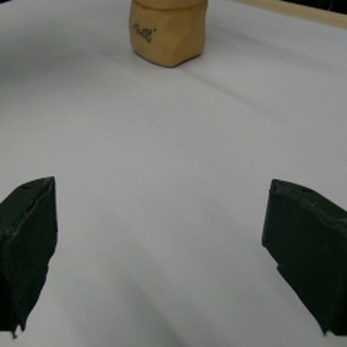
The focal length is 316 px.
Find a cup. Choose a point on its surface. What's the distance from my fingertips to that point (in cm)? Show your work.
Where the fingertips would meet: pixel (154, 191), depth ≈ 11.2 cm
Cup: pixel (168, 29), depth ≈ 30.1 cm
Forward = object depth - fingertip depth = 30.1 - 11.2 = 18.9 cm
Right of the fingertips ≈ 2.8 cm
Down from the fingertips ≈ -14.4 cm
Distance = √(forward² + right² + down²) = √(18.9² + 2.8² + (-14.4)²) = 23.9 cm
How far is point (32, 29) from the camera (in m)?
0.447
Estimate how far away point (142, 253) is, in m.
0.182
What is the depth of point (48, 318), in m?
0.162
